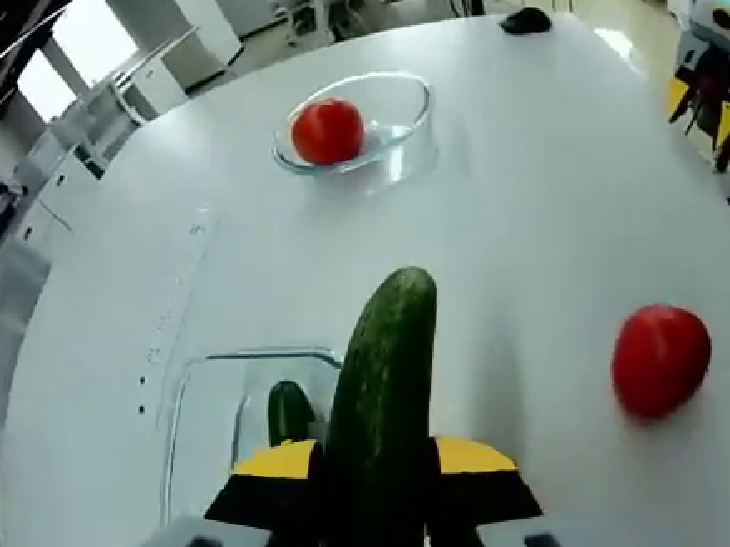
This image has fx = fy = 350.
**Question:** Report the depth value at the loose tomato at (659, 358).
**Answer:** The loose tomato at (659, 358) sits about 13.3 centimeters away.

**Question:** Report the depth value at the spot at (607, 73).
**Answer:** The spot at (607, 73) sits about 33.3 centimeters away.

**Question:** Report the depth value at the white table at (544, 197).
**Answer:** The white table at (544, 197) sits about 27.2 centimeters away.

